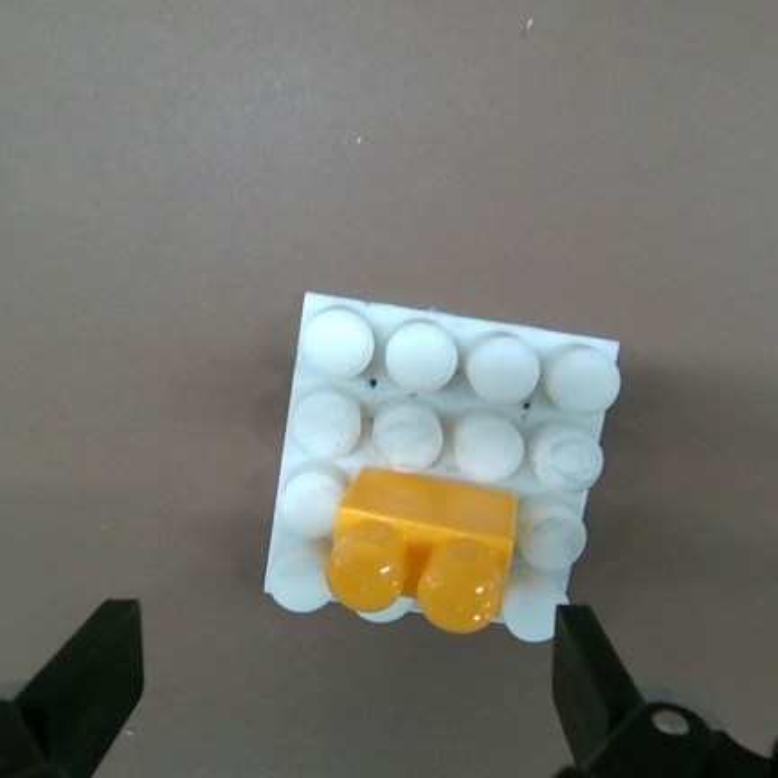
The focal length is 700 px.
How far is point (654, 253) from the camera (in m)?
0.282
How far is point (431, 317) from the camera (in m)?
0.283
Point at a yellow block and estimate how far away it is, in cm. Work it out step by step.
Position in the image: (415, 535)
Endpoints: (336, 532), (508, 568)
Apparent span = √((508 − 336)² + (568 − 532)²) = 176 px
Real span ≈ 6.2 cm
Depth = focal length × real span / apparent span = 700 × 6.2 / 176 = 24.7 cm
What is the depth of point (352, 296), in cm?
28.1
